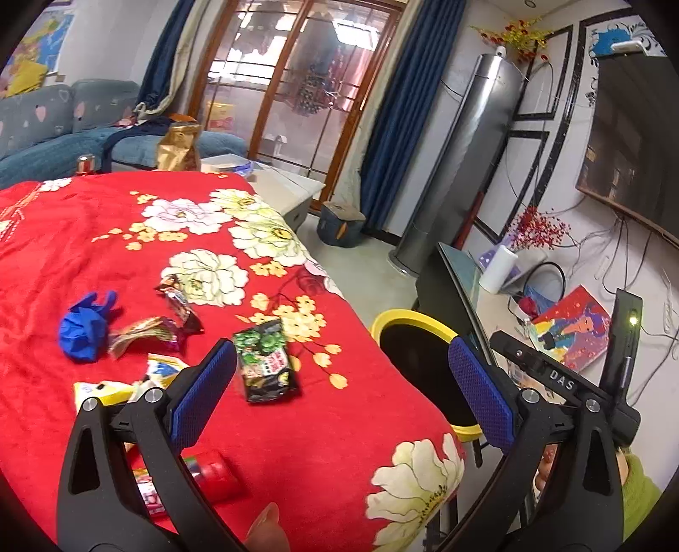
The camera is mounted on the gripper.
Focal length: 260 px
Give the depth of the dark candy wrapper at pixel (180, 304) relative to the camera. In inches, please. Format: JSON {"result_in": 8.9}
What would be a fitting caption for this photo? A gripper reaches over a red floral bedspread scattered with wrappers in a lived-in room.
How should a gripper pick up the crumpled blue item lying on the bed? Close the jaws gently around its crumpled body and lift it straight up, since it looks light and soft.
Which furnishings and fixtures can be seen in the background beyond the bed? There is a blue sofa, dark blue curtains, wood-framed glass doors, a tall silver cylindrical unit, and a wall-mounted screen.
